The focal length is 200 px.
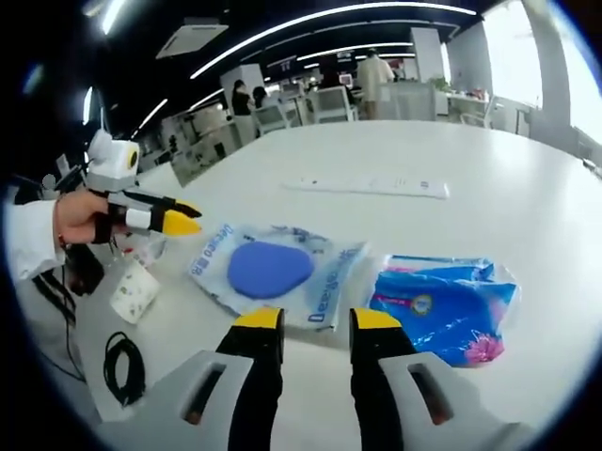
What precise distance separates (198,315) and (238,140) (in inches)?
163.49

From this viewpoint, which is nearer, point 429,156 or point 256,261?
point 256,261

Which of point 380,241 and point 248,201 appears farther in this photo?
point 248,201

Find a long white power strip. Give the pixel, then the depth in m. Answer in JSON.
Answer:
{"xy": [367, 186], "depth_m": 0.323}

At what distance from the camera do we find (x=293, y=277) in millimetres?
191

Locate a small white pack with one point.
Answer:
(132, 291)

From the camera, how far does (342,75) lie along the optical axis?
8.107 ft

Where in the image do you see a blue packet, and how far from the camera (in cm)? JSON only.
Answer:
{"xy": [442, 305], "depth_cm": 12.6}

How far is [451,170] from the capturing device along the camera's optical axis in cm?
31.1

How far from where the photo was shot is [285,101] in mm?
2961

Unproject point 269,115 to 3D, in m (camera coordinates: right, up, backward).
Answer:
(-0.590, 1.454, -2.461)

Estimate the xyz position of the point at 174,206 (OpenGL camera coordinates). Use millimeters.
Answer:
(-204, 19, -245)

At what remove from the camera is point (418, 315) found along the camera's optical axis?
131 mm

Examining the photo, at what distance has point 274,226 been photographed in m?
0.268

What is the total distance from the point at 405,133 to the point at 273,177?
0.431 metres

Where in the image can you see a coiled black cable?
(122, 366)

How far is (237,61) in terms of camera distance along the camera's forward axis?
3789 mm

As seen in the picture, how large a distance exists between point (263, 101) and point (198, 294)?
2.724 metres

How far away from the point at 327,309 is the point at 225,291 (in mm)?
121

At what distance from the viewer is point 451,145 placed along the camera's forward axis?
1.354 ft

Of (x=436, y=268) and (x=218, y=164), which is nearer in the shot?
(x=436, y=268)
